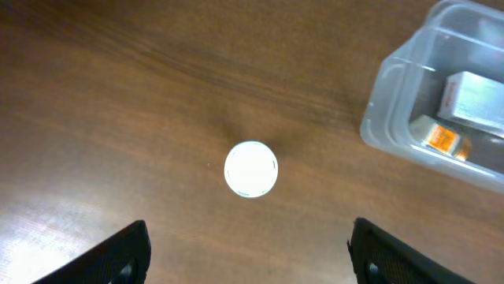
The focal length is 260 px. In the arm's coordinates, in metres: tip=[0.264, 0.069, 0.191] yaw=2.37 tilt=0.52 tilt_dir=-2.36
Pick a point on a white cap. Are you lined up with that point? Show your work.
White cap: pixel (250, 166)
Going straight down, the gripper lands at: (249, 202)
Error right in the picture: about 0.001 m
Error up in the picture: about 0.023 m
Picture right, in the arm's axes = (cos(yaw), sin(yaw)) = (cos(2.37), sin(2.37)) = (-0.717, 0.697)
Picture up, in the arm's axes = (-sin(yaw), cos(yaw)) = (-0.697, -0.717)
Move = error right * picture right + error up * picture up = 0.001 * (-0.717, 0.697) + 0.023 * (-0.697, -0.717) = (-0.017, -0.016) m
Goal = tip + move = (0.264, 0.069) + (-0.017, -0.016) = (0.247, 0.053) m
Length of the move = sqrt((-0.017)^2 + (-0.016)^2) = 0.023 m
Lined up (within 0.02 m)? 0.023 >= 0.02, so no
